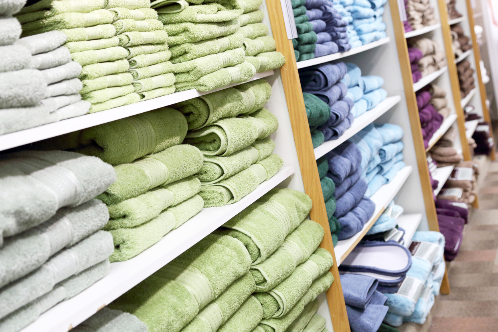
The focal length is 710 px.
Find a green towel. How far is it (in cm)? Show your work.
Location: (153, 172)
Edge pixels: (98, 196), (200, 152)
Span in pixels = √((200 - 98)² + (196 - 152)²) = 111 px
Physical span ≈ 27.9 cm
Depth = focal length × physical span / span in pixels = 710 × 27.9 / 111 = 178.5 cm
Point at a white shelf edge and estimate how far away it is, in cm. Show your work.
Location: (379, 207)
Edge pixels: (337, 261), (410, 166)
Span in pixels = √((410 - 337)² + (261 - 166)²) = 120 px
Physical span ≈ 49.6 cm
Depth = focal length × physical span / span in pixels = 710 × 49.6 / 120 = 293.5 cm
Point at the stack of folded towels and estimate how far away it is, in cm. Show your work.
Location: (232, 140)
Edge pixels: (230, 203), (234, 87)
Span in pixels = √((234 - 230)² + (203 - 87)²) = 116 px
Physical span ≈ 33.4 cm
Depth = focal length × physical span / span in pixels = 710 × 33.4 / 116 = 204.4 cm
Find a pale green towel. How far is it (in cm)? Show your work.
Location: (225, 103)
Edge pixels: (184, 114), (271, 90)
Span in pixels = √((271 - 184)² + (114 - 90)²) = 90 px
Physical span ≈ 25.8 cm
Depth = focal length × physical span / span in pixels = 710 × 25.8 / 90 = 203.5 cm
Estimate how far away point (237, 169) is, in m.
2.021
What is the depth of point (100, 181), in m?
1.544
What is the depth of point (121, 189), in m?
1.687
